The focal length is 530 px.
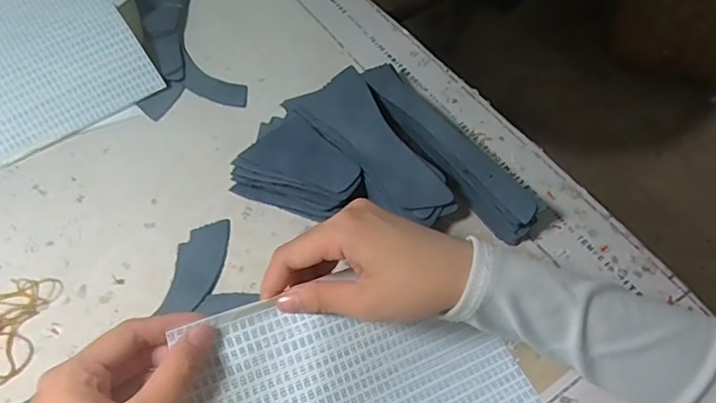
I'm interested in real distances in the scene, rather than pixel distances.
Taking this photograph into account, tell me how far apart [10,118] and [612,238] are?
20.32 inches

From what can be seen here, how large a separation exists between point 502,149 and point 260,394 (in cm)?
28.3

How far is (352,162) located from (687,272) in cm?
120.2

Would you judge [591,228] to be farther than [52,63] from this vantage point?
No

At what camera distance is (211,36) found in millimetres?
550

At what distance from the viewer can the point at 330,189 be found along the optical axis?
400mm

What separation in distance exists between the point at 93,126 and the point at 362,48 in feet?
0.869

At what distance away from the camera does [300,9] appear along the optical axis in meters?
0.564

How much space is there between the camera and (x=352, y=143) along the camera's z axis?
1.379 feet

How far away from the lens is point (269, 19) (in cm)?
55.9

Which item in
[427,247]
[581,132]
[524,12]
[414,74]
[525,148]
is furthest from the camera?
[524,12]

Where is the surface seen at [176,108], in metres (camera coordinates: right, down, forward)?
(-0.170, -0.087, 0.492)

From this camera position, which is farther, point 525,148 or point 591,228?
point 525,148

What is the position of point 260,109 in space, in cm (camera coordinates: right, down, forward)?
(-9.1, -8.5, 49.1)

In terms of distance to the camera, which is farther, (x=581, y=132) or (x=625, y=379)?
(x=581, y=132)

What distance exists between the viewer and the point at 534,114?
1681 millimetres

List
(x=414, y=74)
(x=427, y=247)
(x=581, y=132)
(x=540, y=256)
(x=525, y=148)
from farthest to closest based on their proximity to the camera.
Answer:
1. (x=581, y=132)
2. (x=414, y=74)
3. (x=525, y=148)
4. (x=540, y=256)
5. (x=427, y=247)

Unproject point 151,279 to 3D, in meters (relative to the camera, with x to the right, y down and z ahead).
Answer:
(-0.154, 0.058, 0.392)

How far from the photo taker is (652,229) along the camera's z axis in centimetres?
141.8

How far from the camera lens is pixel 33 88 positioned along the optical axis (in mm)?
475

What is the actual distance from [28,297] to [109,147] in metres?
0.147

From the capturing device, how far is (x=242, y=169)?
0.419 metres

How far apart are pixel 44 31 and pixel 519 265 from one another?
46.8 cm
